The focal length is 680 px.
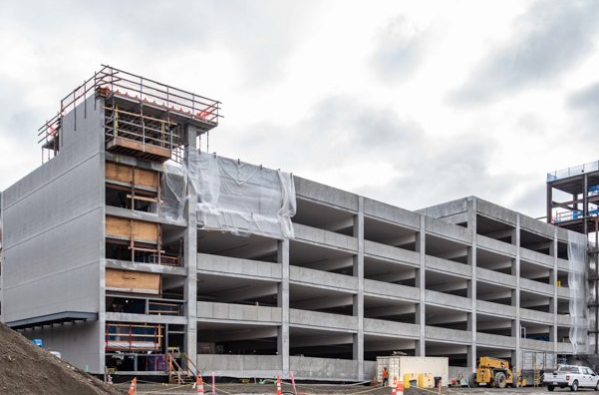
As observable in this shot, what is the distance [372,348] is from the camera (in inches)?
2150

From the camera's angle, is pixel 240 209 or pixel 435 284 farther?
pixel 435 284

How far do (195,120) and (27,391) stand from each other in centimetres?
2858

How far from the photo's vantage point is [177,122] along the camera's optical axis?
1535 inches

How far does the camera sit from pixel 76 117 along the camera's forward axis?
126 feet

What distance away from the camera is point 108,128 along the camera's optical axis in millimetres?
35811

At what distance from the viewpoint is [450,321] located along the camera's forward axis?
181 feet

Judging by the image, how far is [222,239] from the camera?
42222 millimetres

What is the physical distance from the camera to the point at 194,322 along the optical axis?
3634 cm

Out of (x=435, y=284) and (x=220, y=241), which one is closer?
(x=220, y=241)

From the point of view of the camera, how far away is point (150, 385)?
1265 inches

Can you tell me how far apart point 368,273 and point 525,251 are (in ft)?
54.3

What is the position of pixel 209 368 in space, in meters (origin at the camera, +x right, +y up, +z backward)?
(-4.78, -9.11, -36.09)

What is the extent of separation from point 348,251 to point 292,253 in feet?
13.5

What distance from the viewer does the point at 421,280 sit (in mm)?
49680

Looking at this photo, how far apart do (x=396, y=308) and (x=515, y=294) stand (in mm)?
13319

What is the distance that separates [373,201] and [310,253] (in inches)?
223

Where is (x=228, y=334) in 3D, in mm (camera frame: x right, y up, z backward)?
(-4629, -8974, -44376)

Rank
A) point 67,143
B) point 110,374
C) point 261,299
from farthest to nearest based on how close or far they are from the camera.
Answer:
point 261,299 > point 67,143 > point 110,374

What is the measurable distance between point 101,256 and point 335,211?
55.8ft

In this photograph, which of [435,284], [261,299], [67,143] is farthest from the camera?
[435,284]

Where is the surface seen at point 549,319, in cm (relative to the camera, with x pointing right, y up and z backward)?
(2291, -1119, -6234)
